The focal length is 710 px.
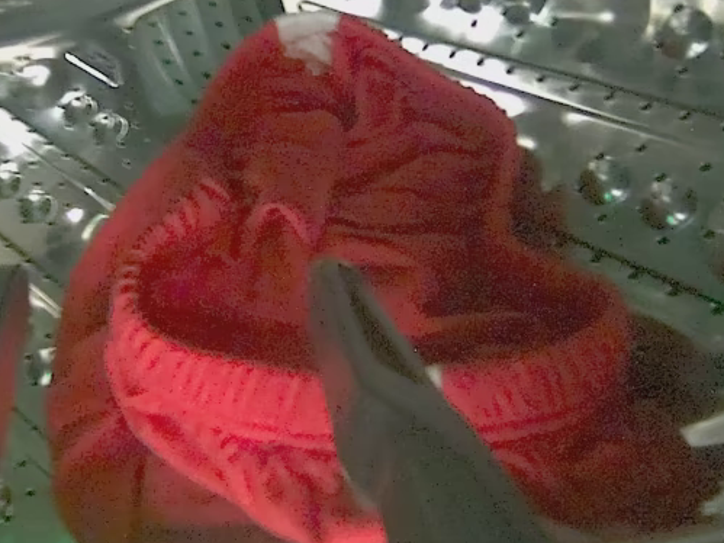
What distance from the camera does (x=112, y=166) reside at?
0.26m

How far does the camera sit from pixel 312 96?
0.21 meters

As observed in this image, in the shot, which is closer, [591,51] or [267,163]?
[267,163]

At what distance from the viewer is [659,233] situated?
212 mm

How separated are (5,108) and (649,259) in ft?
0.76

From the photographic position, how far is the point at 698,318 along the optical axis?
0.669 feet

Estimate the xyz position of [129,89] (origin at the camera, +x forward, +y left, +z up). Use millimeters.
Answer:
(269, 91, 73)

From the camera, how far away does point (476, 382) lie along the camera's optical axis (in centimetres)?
14.7

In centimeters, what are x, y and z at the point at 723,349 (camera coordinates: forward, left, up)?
(20.0, -8.6, -1.9)

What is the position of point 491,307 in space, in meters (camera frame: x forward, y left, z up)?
(0.173, -0.028, -0.008)

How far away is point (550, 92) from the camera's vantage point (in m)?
0.23

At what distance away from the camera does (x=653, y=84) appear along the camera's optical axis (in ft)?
0.72

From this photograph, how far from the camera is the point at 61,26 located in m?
0.28

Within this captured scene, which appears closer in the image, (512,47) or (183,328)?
(183,328)

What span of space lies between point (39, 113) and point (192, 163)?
0.12 m

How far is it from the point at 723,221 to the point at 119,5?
0.24 m

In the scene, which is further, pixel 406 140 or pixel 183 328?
pixel 406 140

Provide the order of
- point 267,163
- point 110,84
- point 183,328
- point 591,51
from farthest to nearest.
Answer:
point 110,84 > point 591,51 > point 267,163 > point 183,328

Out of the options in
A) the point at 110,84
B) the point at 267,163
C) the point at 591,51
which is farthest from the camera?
the point at 110,84

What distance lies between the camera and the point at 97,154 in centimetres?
26.2

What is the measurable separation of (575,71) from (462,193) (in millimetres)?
63

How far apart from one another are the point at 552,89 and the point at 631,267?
60mm

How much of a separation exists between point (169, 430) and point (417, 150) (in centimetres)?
10.4
